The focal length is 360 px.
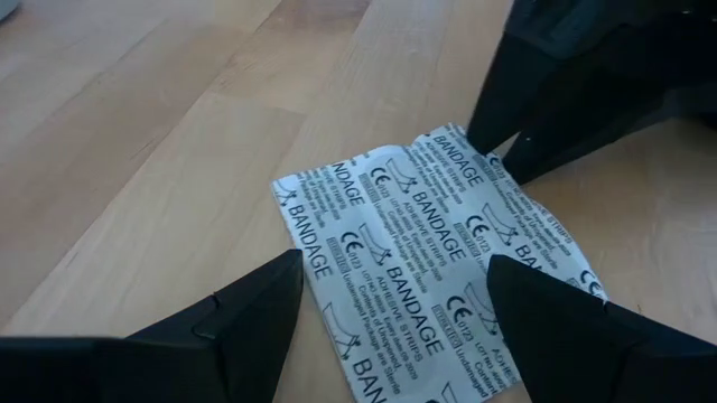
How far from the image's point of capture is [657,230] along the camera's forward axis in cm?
10.5

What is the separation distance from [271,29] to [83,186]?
89mm

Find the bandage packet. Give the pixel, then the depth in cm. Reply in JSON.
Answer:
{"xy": [430, 258], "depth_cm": 9.5}

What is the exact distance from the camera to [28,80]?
12.1 cm

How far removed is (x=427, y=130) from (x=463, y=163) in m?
0.02

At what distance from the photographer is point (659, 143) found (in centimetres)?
12.7

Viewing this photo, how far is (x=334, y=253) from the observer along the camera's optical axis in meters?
0.09

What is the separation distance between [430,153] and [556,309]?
56 mm

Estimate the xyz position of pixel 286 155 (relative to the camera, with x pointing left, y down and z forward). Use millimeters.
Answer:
(22, -15, 108)

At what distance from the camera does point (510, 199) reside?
103 mm

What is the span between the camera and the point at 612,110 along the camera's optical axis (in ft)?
0.35

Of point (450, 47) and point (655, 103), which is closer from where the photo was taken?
point (655, 103)

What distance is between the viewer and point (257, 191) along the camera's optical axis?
100mm

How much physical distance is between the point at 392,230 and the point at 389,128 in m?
0.04

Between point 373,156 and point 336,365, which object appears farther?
point 373,156

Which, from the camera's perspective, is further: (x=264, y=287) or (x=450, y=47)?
(x=450, y=47)

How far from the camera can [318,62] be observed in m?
0.14

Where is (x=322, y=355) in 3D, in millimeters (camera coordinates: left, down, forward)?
(9, 34, 81)
